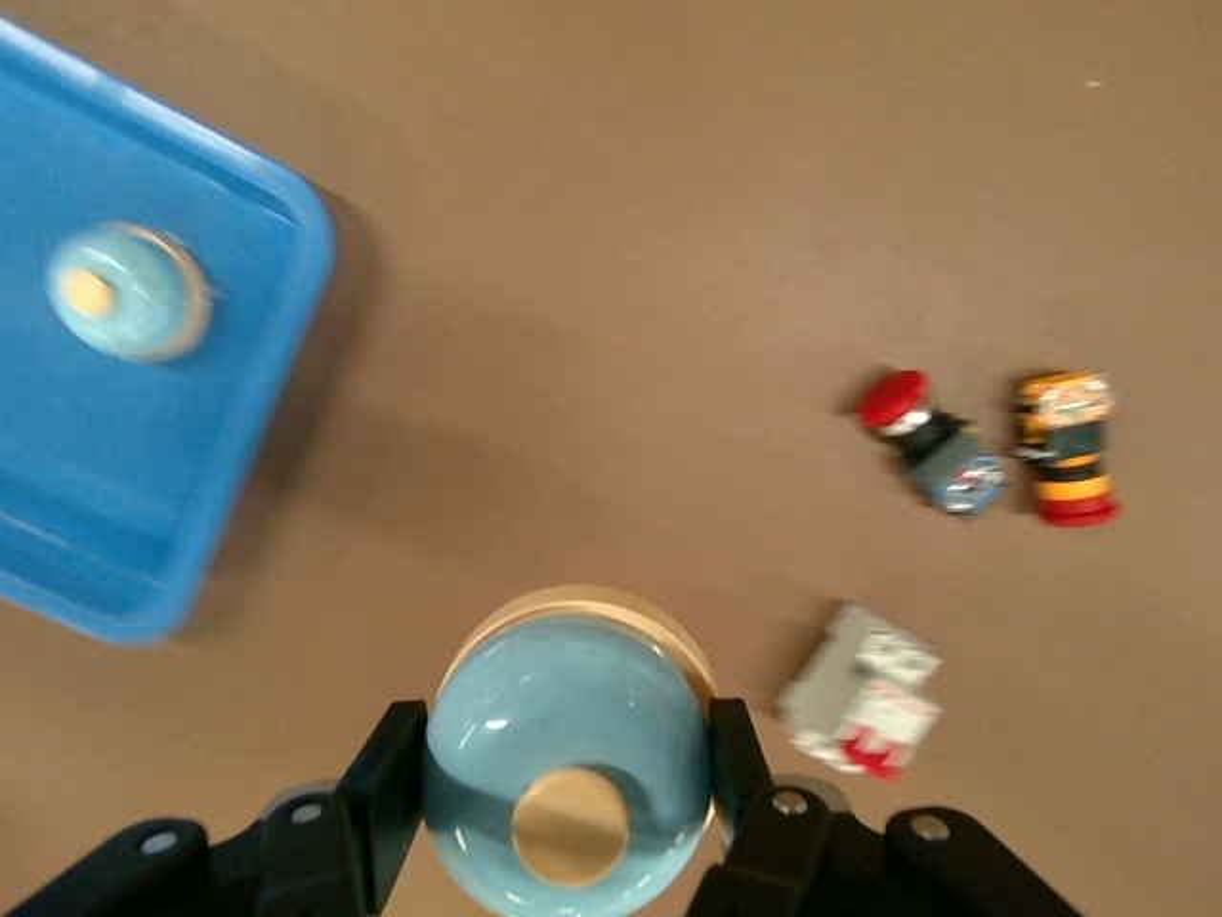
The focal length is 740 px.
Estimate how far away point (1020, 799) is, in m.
0.44
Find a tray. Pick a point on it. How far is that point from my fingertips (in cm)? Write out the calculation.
Where the fingertips would meet: at (566, 730), depth ≈ 16.4 cm
Tray: at (125, 457), depth ≈ 39.3 cm
Ahead = object depth - fingertip depth = 39.3 - 16.4 = 22.9 cm
Right of the fingertips ≈ -25.2 cm
Down from the fingertips ≈ -6.2 cm
Total distance = √(ahead² + right² + down²) = √(22.9² + (-25.2)² + (-6.2)²) = 34.6 cm
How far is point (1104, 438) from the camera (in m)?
0.40
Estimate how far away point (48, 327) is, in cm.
37.7
